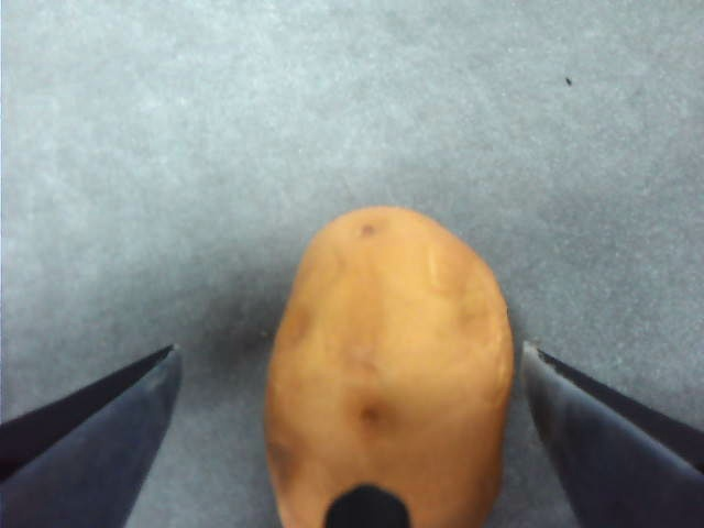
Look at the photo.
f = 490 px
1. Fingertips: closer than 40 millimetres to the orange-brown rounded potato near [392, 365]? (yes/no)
Yes.
